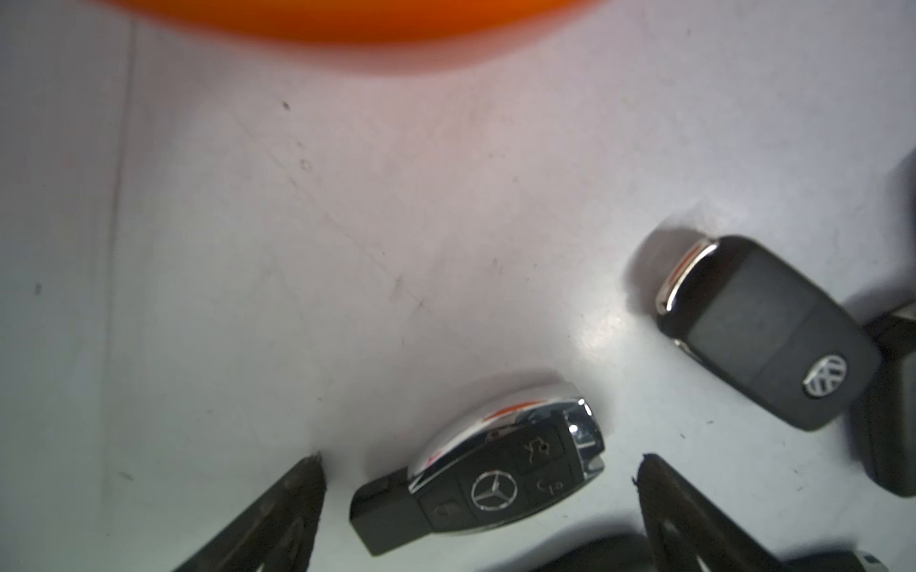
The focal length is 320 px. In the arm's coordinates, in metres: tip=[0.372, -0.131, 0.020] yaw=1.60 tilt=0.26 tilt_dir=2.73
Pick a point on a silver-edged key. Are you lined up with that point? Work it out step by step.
Silver-edged key: at (491, 474)
Going straight down, the gripper lands at: (471, 467)
Offset right in the image ≈ 0.005 m
Offset up in the image ≈ 0.002 m
Image right, in the arm's axes = (cos(yaw), sin(yaw)) = (cos(1.60), sin(1.60)) = (-0.029, 1.000)
Image up, in the arm's axes = (-sin(yaw), cos(yaw)) = (-1.000, -0.029)
Move = offset right · image right + offset up · image up = 0.005 · (-0.029, 1.000) + 0.002 · (-1.000, -0.029) = (-0.002, 0.005) m
Goal = tip + move = (0.372, -0.131) + (-0.002, 0.005) = (0.370, -0.126) m
Length of the move = √((-0.002)² + 0.005²) = 0.005 m
Lined up (within 0.02 m)? 0.005 < 0.02, so yes
